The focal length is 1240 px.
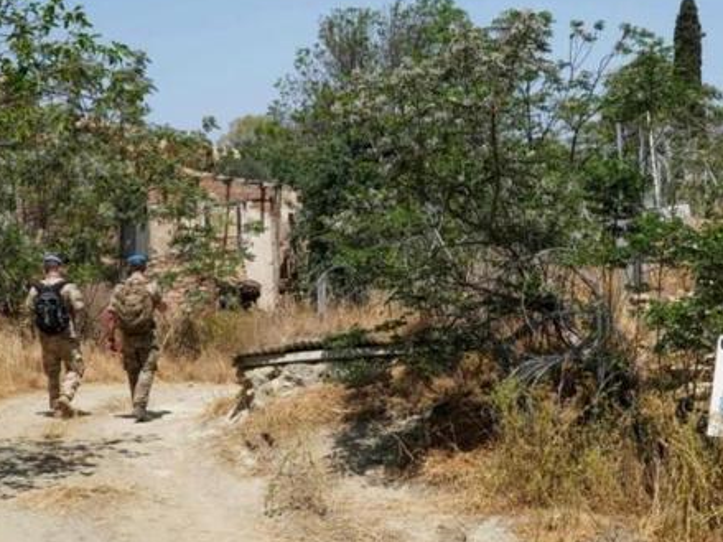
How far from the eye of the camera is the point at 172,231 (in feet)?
68.6

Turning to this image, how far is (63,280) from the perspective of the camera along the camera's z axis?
1304 cm

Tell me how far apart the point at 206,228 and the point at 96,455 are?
31.1 feet

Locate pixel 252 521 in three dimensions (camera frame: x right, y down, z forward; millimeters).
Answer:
(-787, 1817, 9030)

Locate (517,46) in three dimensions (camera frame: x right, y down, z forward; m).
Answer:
(1.15, -1.65, 9.03)

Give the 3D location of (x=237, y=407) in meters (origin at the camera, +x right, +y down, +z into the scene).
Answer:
(-1.21, 1.34, 12.16)

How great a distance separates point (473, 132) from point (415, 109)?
47 centimetres

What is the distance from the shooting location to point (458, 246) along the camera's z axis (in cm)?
969

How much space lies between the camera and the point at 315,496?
902cm

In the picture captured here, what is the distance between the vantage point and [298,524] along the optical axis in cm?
877

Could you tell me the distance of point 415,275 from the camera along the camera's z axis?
31.6 feet

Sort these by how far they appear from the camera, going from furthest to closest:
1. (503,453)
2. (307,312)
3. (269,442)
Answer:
(307,312) > (269,442) > (503,453)

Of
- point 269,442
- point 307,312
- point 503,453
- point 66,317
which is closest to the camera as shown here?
point 503,453

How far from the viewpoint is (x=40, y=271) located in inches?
714

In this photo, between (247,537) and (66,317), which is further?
(66,317)

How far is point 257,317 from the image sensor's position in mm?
18175

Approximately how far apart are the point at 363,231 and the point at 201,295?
9.39 metres

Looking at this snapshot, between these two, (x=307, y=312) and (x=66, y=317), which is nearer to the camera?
(x=66, y=317)

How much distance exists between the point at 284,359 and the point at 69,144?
8161mm

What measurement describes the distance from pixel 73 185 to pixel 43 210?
67 cm

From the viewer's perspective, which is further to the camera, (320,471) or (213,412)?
(213,412)

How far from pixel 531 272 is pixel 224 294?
34.7 feet

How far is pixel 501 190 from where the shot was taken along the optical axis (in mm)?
9505
